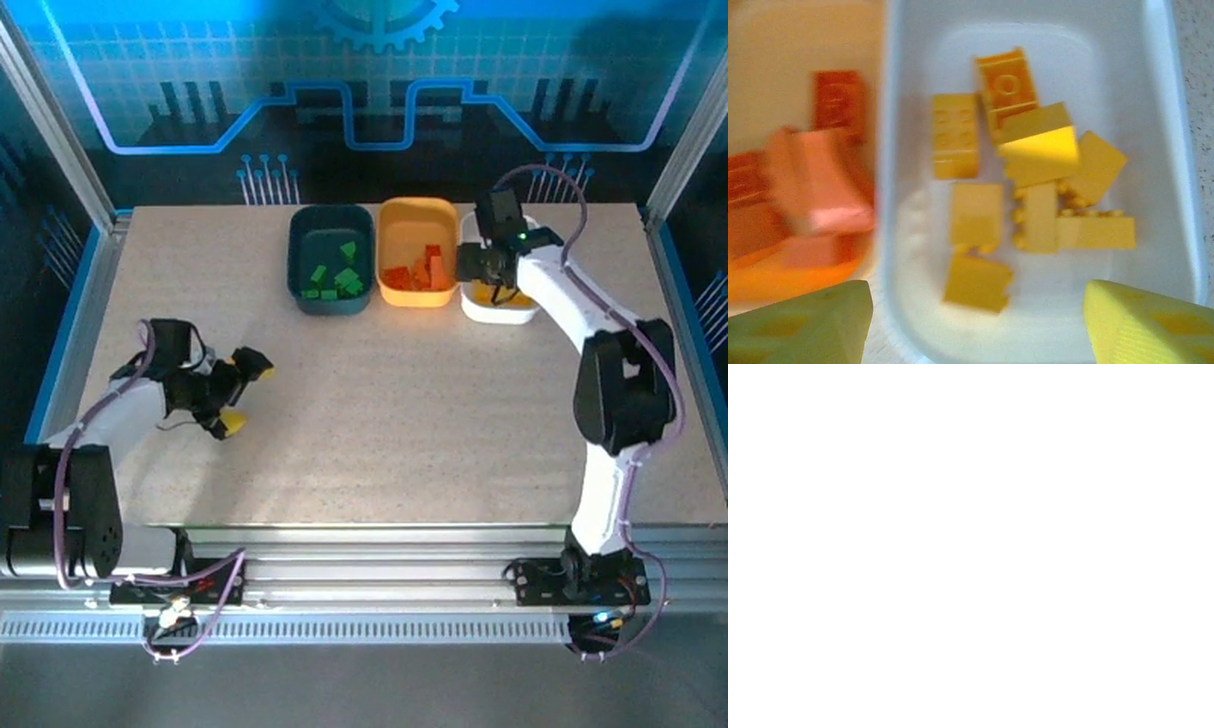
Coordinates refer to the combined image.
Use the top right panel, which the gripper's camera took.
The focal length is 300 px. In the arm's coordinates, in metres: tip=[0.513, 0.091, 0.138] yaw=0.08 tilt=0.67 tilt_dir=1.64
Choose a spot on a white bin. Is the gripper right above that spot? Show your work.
White bin: pixel (903, 251)
Spot straight below the gripper: (974, 271)
Offset right in the picture ≈ -0.039 m
Offset up in the picture ≈ 0.013 m
Picture right, in the arm's axes = (cos(yaw), sin(yaw)) = (cos(0.08), sin(0.08)) = (0.997, 0.080)
Picture up, in the arm's axes = (-sin(yaw), cos(yaw)) = (-0.080, 0.997)
Move = offset right × picture right + offset up × picture up = -0.039 × (0.997, 0.080) + 0.013 × (-0.080, 0.997) = (-0.040, 0.010) m
Goal = tip + move = (0.513, 0.091) + (-0.040, 0.010) = (0.473, 0.101) m
Distance to move = √((-0.040)² + 0.010²) = 0.041 m
Lined up (within 0.02 m)? 0.041 ≥ 0.02, so no
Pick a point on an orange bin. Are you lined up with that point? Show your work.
Orange bin: pixel (797, 45)
Spot straight below the gripper: (974, 271)
Offset right in the picture ≈ -0.140 m
Offset up in the picture ≈ 0.172 m
Picture right, in the arm's axes = (cos(yaw), sin(yaw)) = (cos(0.08), sin(0.08)) = (0.997, 0.080)
Picture up, in the arm's axes = (-sin(yaw), cos(yaw)) = (-0.080, 0.997)
Move = offset right × picture right + offset up × picture up = -0.140 × (0.997, 0.080) + 0.172 × (-0.080, 0.997) = (-0.153, 0.160) m
Goal = tip + move = (0.513, 0.091) + (-0.153, 0.160) = (0.360, 0.251) m
Distance to move = √((-0.153)² + 0.160²) = 0.221 m
Lined up (within 0.02 m)? 0.221 ≥ 0.02, so no
